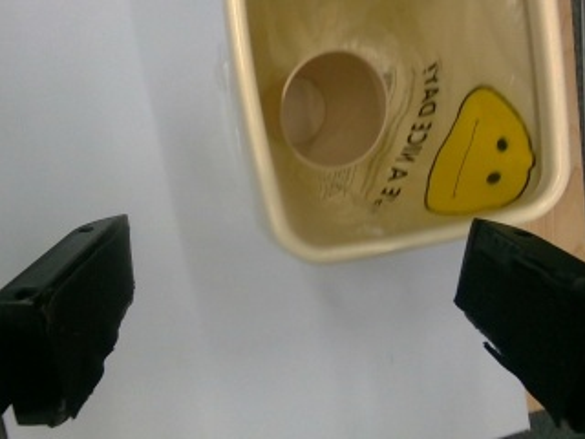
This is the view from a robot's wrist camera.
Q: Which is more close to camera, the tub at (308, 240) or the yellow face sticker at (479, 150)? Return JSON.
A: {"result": "tub"}
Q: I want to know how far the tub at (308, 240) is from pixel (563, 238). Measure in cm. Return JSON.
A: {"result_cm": 34.4}
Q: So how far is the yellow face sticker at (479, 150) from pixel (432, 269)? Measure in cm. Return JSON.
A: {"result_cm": 14.6}
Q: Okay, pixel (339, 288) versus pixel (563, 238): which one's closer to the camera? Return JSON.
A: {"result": "pixel (339, 288)"}
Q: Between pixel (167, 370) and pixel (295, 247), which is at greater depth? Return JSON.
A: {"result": "pixel (167, 370)"}
